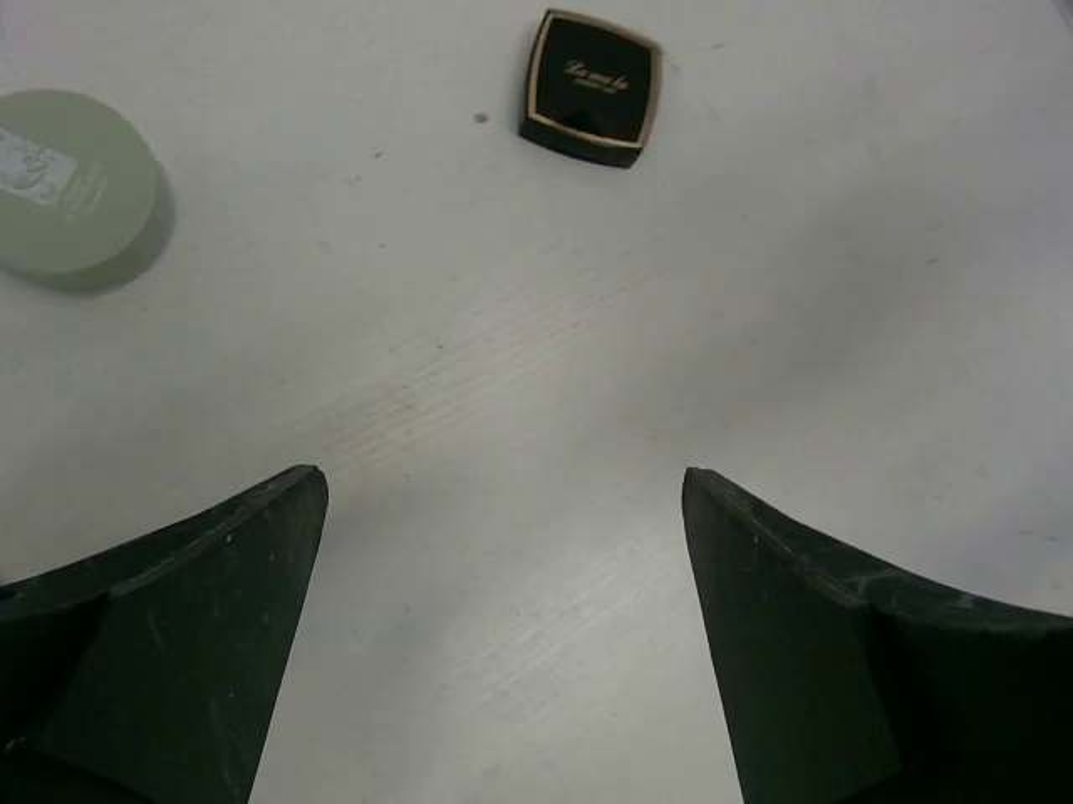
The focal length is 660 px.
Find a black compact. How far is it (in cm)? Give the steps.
Pixel: (590, 87)
Endpoints: (528, 72), (656, 109)
Size in pixels = sqrt((656 - 528)^2 + (109 - 72)^2) = 133 px
Real size: about 6.6 cm
Depth = focal length * real size / size in pixels = 660 * 6.6 / 133 = 32.8 cm
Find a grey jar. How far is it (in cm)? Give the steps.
Pixel: (76, 205)
Endpoints: (86, 97), (86, 290)
Size in pixels = 290 - 97 = 193 px
Real size: about 7.7 cm
Depth = focal length * real size / size in pixels = 660 * 7.7 / 193 = 26.3 cm
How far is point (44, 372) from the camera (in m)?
0.273
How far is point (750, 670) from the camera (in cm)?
10.5
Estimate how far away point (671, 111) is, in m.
0.352
